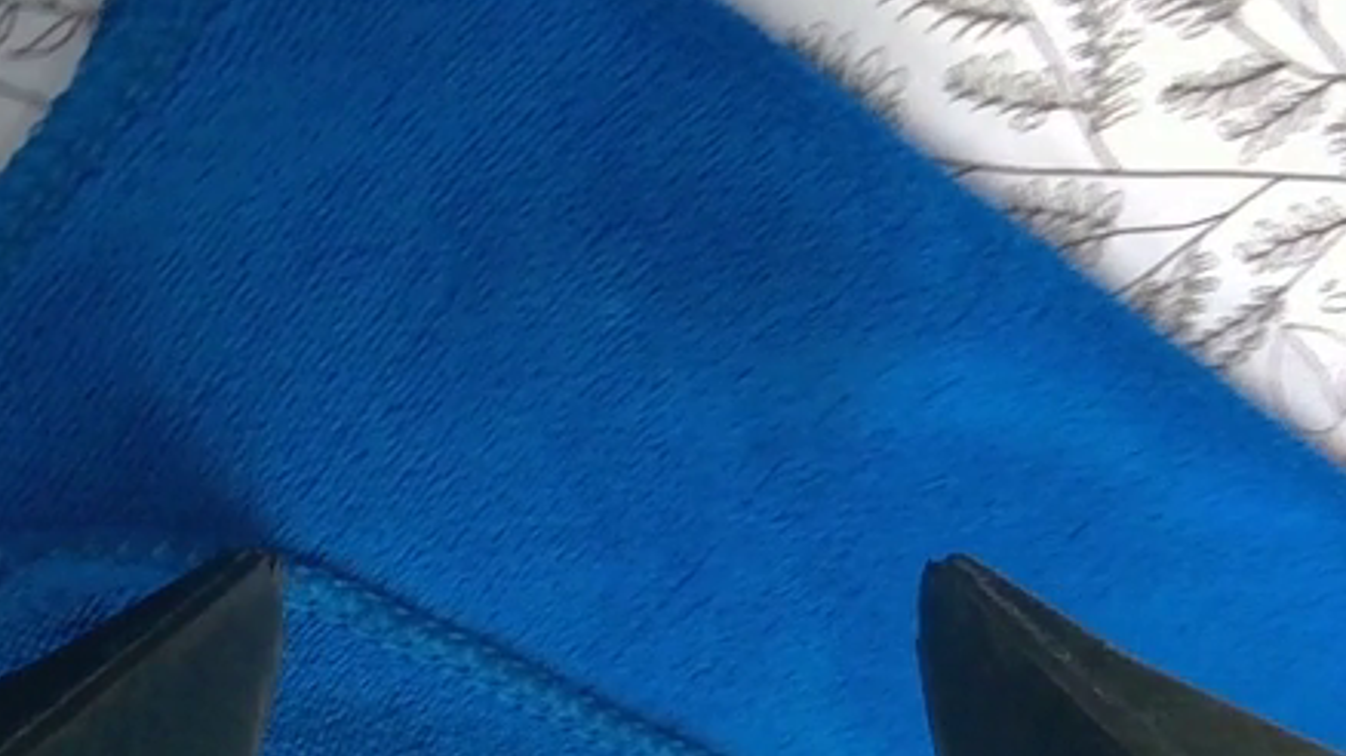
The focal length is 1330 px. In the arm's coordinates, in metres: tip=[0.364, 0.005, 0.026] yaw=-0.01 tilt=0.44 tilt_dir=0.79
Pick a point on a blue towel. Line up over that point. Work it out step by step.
Blue towel: pixel (456, 293)
Where the gripper would land: (554, 489)
Error right in the image ≈ -0.010 m
Error up in the image ≈ 0.029 m
Image right, in the arm's axes = (cos(yaw), sin(yaw)) = (cos(-0.01), sin(-0.01)) = (1.000, -0.010)
Image up, in the arm's axes = (-sin(yaw), cos(yaw)) = (0.010, 1.000)
Move = error right * image right + error up * image up = -0.010 * (1.000, -0.010) + 0.029 * (0.010, 1.000) = (-0.010, 0.029) m
New position = tip + move = (0.364, 0.005) + (-0.010, 0.029) = (0.354, 0.034) m
Length of the move = sqrt((-0.010)^2 + 0.029^2) = 0.031 m
Lined up to begin with (within 0.02 m)? 0.031 >= 0.02, so no
